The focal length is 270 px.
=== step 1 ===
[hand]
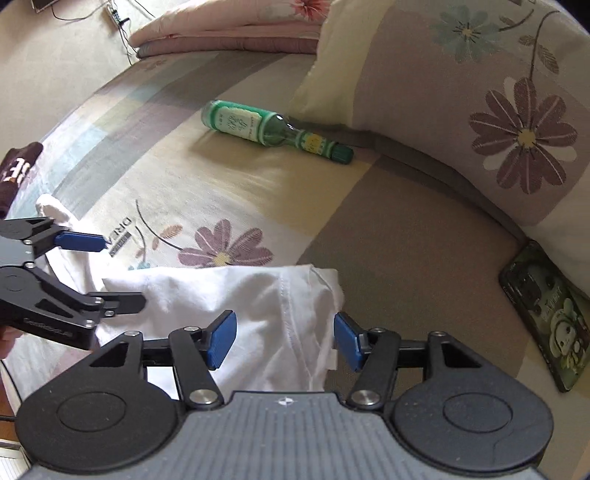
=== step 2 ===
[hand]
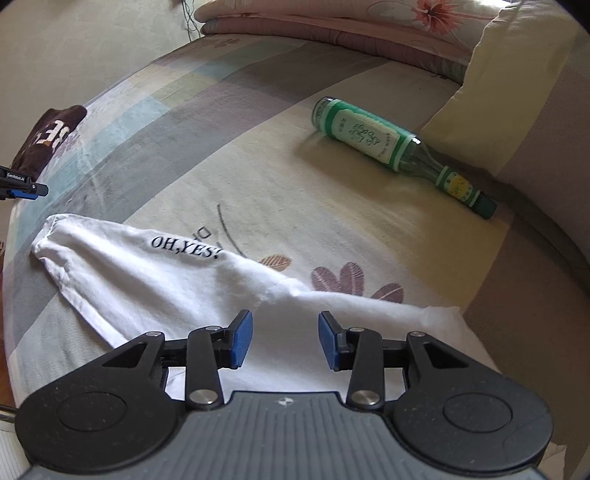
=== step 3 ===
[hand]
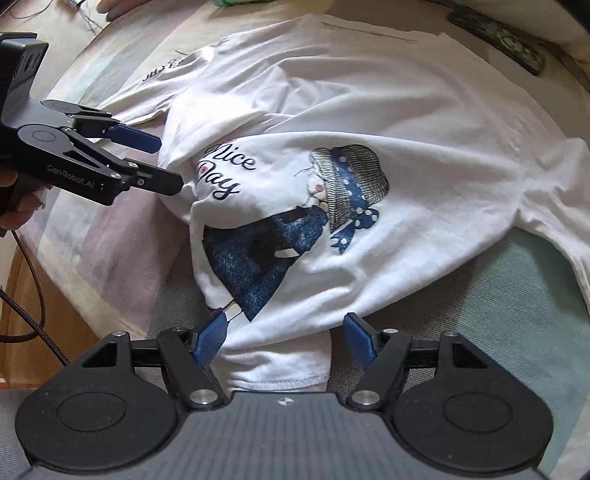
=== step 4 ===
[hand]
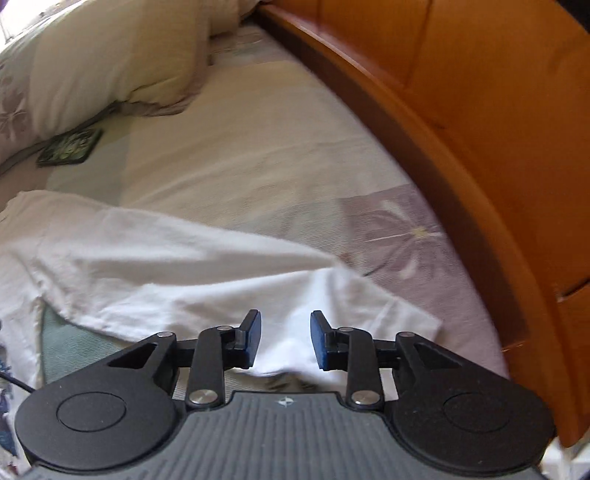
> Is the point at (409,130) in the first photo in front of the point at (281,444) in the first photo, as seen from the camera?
No
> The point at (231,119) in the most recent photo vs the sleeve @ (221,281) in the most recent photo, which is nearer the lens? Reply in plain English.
The sleeve @ (221,281) in the most recent photo, I think.
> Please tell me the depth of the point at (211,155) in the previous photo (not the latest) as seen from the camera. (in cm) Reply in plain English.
21.5 cm from the camera.
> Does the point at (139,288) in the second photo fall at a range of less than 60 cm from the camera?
Yes
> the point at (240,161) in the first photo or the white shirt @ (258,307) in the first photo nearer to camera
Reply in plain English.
I'd say the white shirt @ (258,307) in the first photo.
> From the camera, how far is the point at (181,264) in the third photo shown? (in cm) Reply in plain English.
Close to 23.6 cm.
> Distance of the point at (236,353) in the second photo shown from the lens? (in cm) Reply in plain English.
The depth is 9.8 cm.
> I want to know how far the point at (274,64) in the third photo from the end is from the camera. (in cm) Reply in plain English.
The depth is 49.3 cm.
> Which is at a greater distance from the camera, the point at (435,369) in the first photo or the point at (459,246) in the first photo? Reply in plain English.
I'd go with the point at (459,246) in the first photo.
